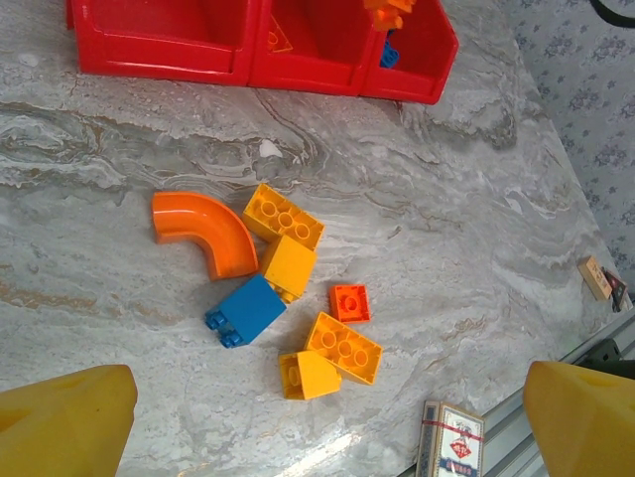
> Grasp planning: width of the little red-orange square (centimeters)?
3.4 cm
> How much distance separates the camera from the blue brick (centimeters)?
25.7 cm
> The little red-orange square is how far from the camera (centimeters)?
32.8 cm
